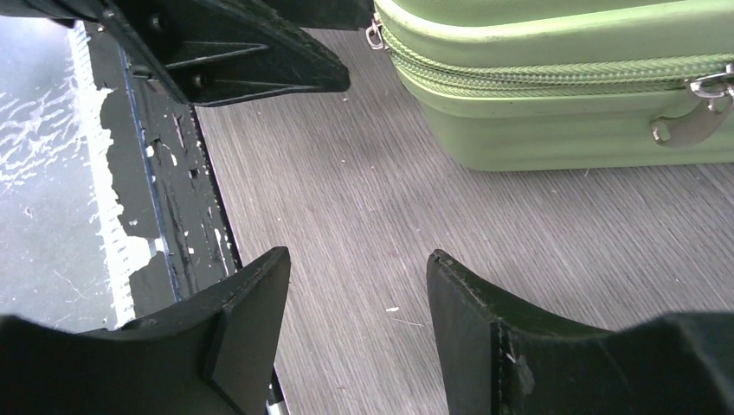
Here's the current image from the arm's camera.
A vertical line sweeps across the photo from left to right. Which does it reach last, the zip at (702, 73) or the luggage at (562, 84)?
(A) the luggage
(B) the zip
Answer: B
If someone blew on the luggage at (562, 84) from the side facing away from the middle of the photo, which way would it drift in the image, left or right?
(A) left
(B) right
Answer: A
